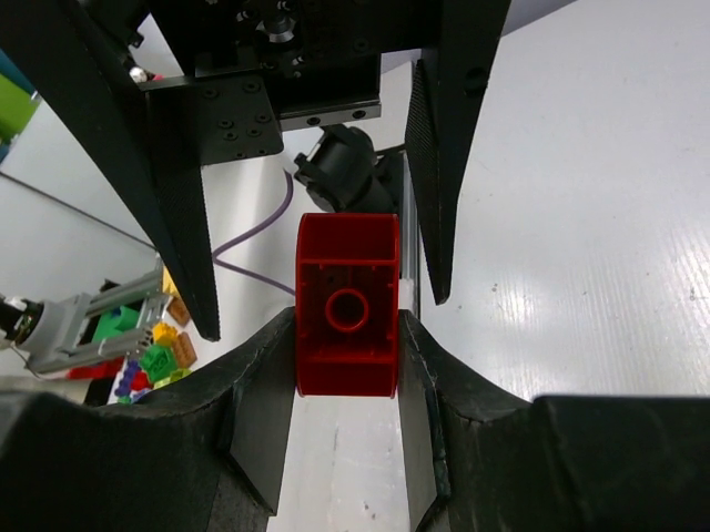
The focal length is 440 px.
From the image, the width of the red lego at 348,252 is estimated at 3 centimetres.
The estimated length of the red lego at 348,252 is 6 centimetres.
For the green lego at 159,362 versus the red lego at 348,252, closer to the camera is the red lego.
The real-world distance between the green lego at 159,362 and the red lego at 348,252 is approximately 66 centimetres.
